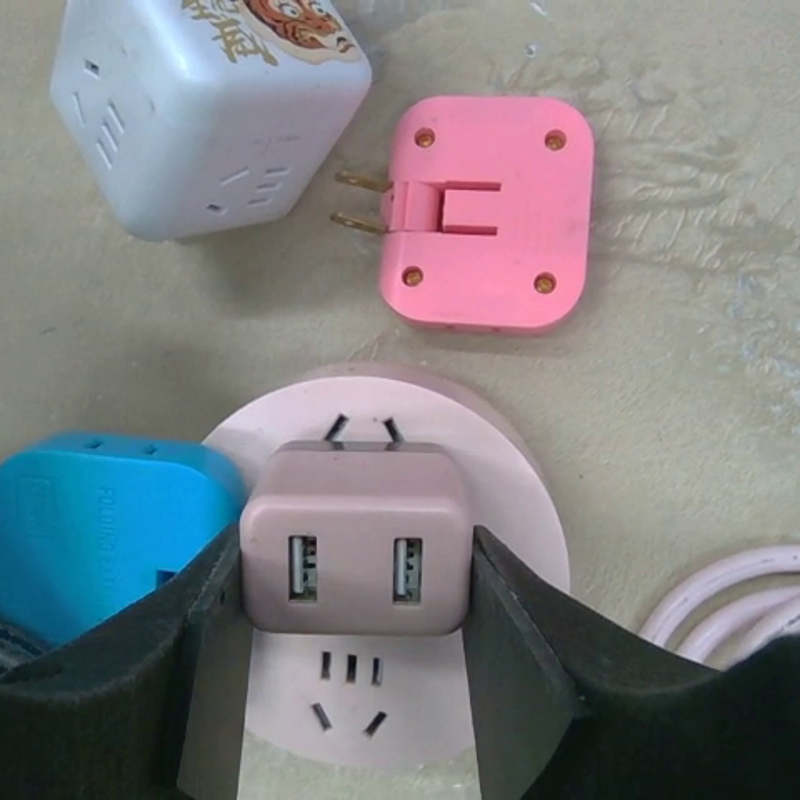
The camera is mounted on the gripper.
Q: If the blue adapter located at 109,507 tows the socket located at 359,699 behind it, which way is the pair heading in the image, right or left?
A: left
Q: If you cut out the pink square plug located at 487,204 and the socket and pasted them in a row keeping their left-to-right order, which would be leftmost, the socket or the pink square plug?
A: the socket
Q: If you crop this photo from the bottom edge upward, is the blue adapter located at 109,507 the last of the two to be cut away, compared with the white cube adapter located at 207,87?
A: no
Q: Is it true or false that the blue adapter located at 109,507 lies on the side of the pink square plug opposite the left?
A: false
Q: If y coordinates were measured upward from the bottom edge of the photo, which of the socket or the blue adapter located at 109,507 would have the larger y?
A: the blue adapter
